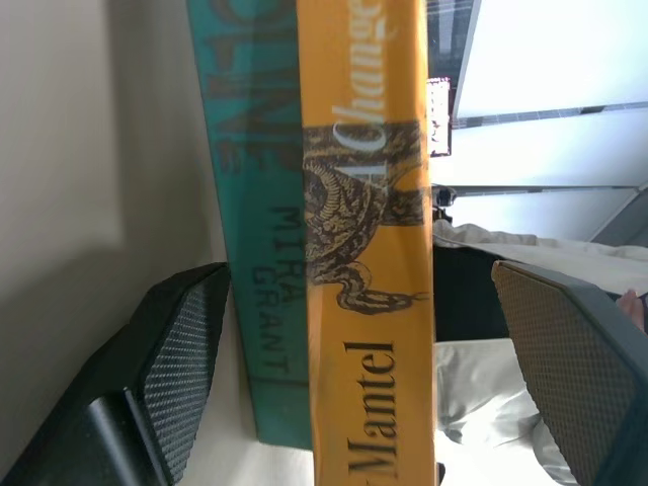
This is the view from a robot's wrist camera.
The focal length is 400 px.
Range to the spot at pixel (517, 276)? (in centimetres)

8.5 cm

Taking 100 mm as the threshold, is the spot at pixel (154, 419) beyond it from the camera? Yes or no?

no

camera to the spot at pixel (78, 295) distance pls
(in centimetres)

7.2 cm

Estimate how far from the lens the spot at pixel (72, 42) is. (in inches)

2.9 in

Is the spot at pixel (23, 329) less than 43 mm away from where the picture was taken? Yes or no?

no

